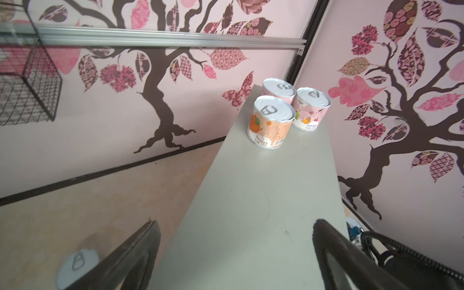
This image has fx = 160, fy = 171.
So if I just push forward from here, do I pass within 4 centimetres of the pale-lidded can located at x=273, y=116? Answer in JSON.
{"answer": false}
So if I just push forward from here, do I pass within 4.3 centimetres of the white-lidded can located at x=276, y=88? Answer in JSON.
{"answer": false}
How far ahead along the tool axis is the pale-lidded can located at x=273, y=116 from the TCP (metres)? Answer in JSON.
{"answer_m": 0.198}
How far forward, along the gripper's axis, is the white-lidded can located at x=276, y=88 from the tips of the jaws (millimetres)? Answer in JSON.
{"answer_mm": 297}
